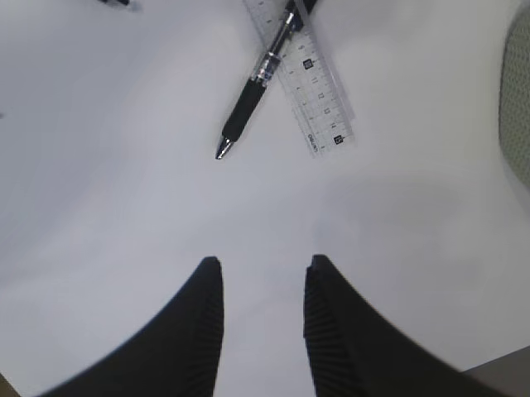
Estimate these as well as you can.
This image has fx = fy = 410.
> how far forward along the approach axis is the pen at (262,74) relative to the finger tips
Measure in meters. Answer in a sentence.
Along the tool axis, the pen at (262,74) sits beyond the tool tip by 0.142 m.
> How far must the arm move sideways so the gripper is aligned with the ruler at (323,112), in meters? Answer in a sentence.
The arm's lateral step to align the jaws with the ruler at (323,112) is 0.040 m to the right.
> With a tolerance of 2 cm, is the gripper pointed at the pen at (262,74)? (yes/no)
no
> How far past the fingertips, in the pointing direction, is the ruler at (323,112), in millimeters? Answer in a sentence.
The gripper's remaining advance to be level with the ruler at (323,112) is 142 mm.
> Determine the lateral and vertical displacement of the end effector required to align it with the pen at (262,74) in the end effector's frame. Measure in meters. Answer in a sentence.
To line the gripper up with the pen at (262,74) in its own frame, it should move 0.003 m to the right and 0.033 m up.
